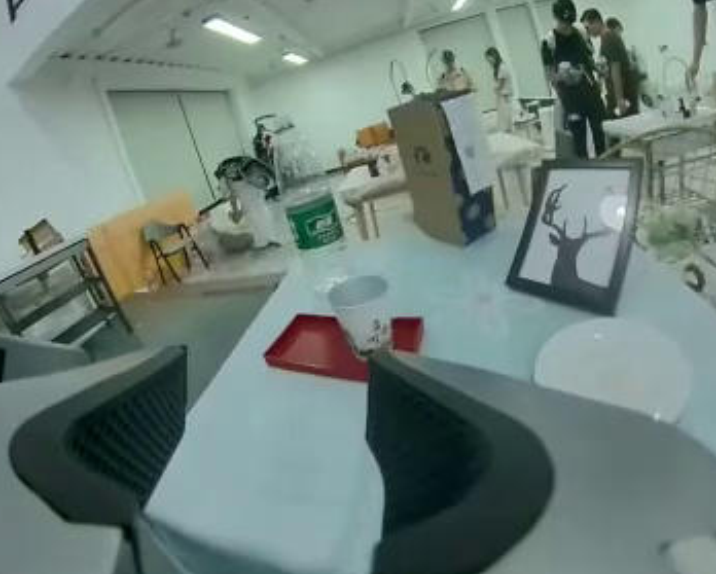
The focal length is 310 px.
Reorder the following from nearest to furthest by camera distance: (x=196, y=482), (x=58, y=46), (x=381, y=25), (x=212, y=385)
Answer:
(x=196, y=482) → (x=212, y=385) → (x=58, y=46) → (x=381, y=25)

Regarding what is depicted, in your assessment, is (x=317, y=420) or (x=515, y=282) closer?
(x=317, y=420)

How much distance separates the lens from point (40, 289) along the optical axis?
1.60m

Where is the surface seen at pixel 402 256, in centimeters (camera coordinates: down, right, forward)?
(-5.8, 8.7, 61.8)

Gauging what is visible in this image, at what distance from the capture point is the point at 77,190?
2170mm

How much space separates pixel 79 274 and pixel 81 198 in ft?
3.13

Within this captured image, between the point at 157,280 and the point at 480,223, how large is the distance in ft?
11.32

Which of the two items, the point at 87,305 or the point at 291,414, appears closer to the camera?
the point at 291,414

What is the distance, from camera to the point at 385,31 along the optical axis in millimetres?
4114

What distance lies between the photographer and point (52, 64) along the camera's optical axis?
1.61 meters

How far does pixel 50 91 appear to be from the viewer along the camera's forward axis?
168.1 cm

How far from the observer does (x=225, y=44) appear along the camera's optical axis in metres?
3.12

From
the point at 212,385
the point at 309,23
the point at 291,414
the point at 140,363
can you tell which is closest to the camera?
the point at 140,363

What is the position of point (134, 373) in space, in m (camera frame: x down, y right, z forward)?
(0.025, -0.054, 0.067)

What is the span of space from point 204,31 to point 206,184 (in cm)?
238.2

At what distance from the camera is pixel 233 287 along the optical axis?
98.09 inches

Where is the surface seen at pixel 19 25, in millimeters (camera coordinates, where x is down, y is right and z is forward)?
(-2060, -2787, 987)

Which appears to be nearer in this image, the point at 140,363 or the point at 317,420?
the point at 140,363

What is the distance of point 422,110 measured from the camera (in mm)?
472

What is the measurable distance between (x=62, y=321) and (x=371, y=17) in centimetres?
552.0

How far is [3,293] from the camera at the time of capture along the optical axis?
1.04 m

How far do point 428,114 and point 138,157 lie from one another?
13.114ft

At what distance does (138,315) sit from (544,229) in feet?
9.22
